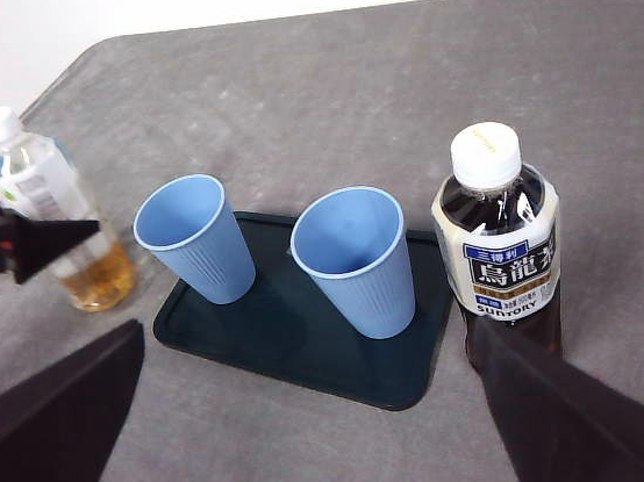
**Scanning the gripper left-to-right across the camera view, does it line up with the tea bottle at pixel (x=101, y=278) before or after crossing where it is now?**
before

**From the wrist camera's view, if the gripper slides left, is it moving toward or away from the cups at pixel (x=197, y=236)?**
toward

